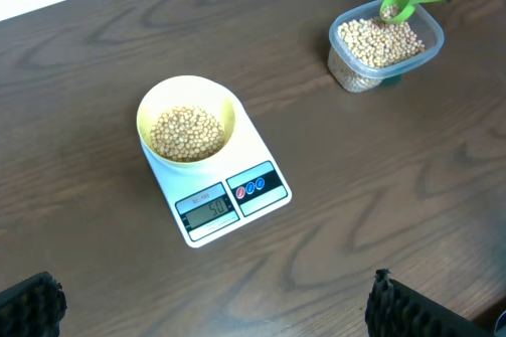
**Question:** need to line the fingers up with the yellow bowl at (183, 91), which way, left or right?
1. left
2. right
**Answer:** 1

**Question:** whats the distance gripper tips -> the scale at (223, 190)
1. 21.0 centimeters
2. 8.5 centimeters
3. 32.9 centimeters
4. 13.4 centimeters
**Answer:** 3

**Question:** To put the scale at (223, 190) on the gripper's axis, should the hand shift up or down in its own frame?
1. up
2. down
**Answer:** 2

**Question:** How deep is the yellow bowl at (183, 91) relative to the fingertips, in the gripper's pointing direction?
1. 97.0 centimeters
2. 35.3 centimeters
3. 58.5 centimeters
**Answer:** 2

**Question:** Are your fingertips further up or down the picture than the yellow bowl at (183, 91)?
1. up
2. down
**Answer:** 2

